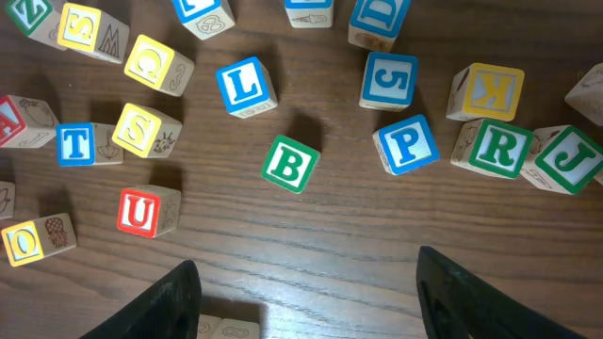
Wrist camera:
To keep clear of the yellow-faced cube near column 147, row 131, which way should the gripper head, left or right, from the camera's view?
Right
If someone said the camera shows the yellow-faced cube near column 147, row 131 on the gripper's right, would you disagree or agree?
Disagree
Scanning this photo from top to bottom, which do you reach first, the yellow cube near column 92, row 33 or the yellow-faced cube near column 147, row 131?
The yellow cube
